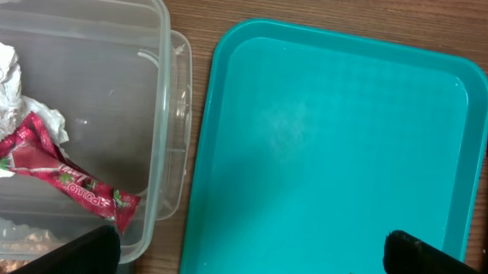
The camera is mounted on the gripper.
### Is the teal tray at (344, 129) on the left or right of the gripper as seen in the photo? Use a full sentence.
Horizontally, the teal tray at (344, 129) is offset from the gripper to the right.

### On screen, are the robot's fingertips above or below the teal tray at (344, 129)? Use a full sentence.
In the picture, the robot's fingertips are below the teal tray at (344, 129).

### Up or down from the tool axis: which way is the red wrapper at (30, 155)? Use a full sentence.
To aim directly at the red wrapper at (30, 155), the end effector must shift, in its own frame, down.

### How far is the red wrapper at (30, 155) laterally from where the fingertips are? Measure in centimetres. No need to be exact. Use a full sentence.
Measured left/right from the fingertips, the red wrapper at (30, 155) sits 18 centimetres to the left.

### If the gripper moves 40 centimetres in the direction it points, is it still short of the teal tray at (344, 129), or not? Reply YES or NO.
NO

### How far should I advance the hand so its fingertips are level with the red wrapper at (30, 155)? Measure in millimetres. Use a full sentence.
Only counting the approach direction, the red wrapper at (30, 155) is forward of the fingertip plane by 130 millimetres.

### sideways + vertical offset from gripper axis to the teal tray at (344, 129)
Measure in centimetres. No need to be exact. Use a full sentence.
In the tool frame, pointing the fingers straight at the teal tray at (344, 129) calls for a shift of 10 centimetres to the right and 5 centimetres down.

